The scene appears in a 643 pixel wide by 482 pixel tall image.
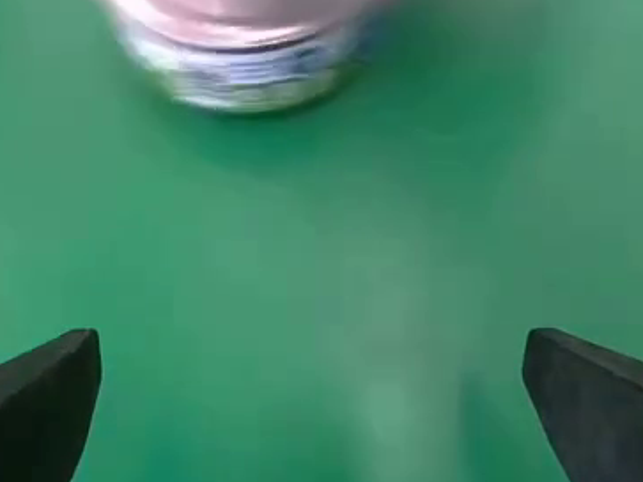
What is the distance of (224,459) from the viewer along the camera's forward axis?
13.6 centimetres

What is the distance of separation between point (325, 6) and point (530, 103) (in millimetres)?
70

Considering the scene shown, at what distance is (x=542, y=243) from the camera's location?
0.160m

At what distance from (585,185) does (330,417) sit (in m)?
0.095

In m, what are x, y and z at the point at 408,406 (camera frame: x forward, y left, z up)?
(0.143, -0.021, -0.041)

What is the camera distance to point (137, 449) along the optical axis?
0.447 feet

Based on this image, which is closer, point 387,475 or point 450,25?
point 387,475

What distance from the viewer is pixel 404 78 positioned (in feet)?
0.579

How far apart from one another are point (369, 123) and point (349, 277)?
0.156ft

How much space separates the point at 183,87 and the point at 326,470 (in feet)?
0.351

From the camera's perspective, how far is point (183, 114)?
16.9 cm

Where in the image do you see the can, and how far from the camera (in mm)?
(238, 7), 140 mm

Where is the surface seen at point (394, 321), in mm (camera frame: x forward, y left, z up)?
(150, -18, -21)

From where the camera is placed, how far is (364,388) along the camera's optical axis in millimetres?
144

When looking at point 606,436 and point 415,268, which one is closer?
point 606,436

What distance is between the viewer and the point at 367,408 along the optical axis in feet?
0.467

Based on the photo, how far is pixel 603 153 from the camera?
0.557ft
